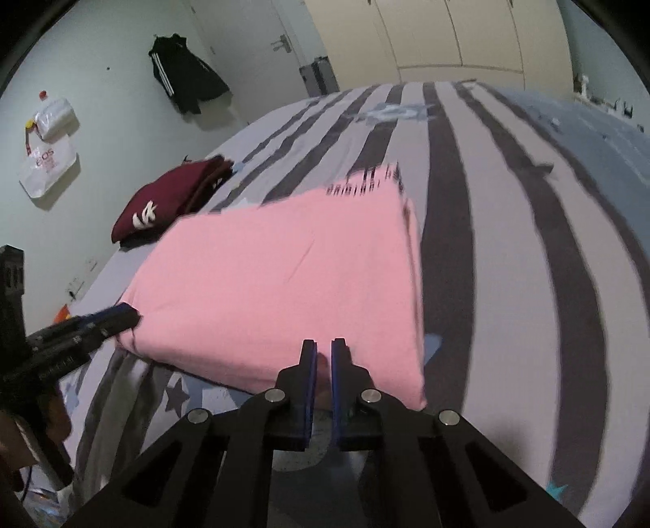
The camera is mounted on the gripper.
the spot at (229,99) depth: 205.8 cm
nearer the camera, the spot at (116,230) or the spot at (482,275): the spot at (482,275)
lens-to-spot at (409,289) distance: 12.8 cm
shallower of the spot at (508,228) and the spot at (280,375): the spot at (280,375)
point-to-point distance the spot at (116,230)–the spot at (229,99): 255.1 cm
